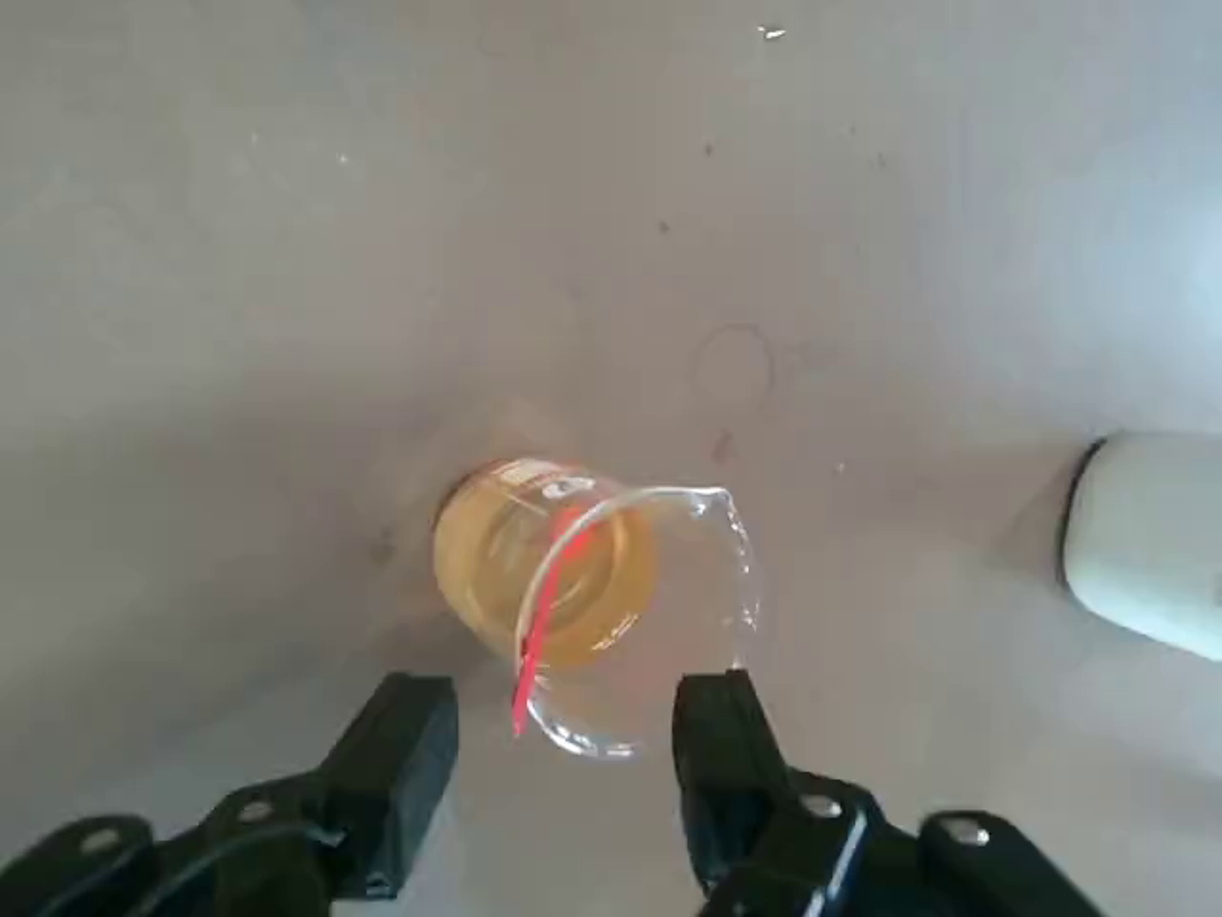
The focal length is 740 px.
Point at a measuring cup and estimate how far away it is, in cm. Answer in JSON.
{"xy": [604, 587], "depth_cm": 26.7}
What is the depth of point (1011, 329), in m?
0.403
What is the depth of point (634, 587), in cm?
26.2
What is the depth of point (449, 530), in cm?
25.6
